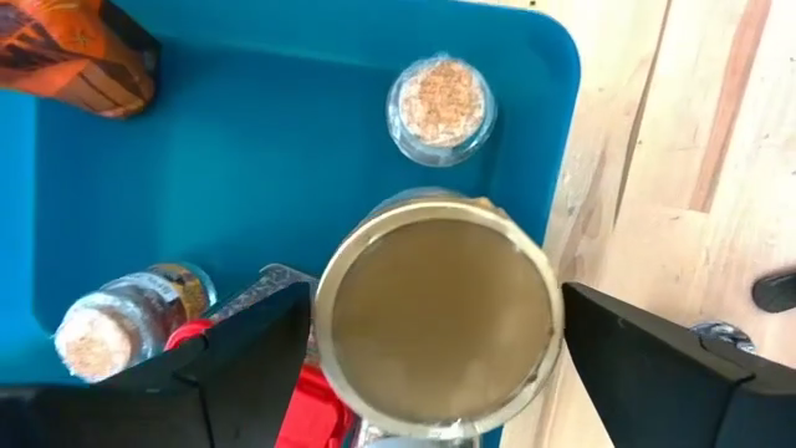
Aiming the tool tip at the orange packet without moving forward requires 13.7cm to the left and 6.3cm up.
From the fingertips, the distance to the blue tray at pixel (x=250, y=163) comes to 13.6cm.
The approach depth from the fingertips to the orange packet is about 7.7cm.
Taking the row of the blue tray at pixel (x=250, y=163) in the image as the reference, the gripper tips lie below it.
